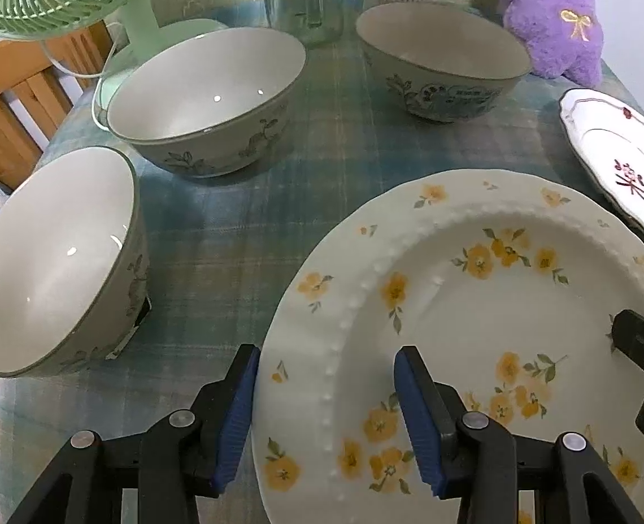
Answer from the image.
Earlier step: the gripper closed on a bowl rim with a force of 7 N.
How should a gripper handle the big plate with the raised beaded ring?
Gently, by the rim
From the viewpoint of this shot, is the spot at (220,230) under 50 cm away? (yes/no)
yes
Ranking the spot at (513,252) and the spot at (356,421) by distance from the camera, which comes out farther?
spot at (513,252)
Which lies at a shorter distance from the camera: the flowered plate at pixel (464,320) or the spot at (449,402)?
spot at (449,402)
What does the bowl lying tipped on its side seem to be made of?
It seems to be made of glazed ceramic.
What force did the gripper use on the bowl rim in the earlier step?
7 N
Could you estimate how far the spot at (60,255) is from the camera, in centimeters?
16.3
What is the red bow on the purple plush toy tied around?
The bow is yellow, not red; it's at the neck
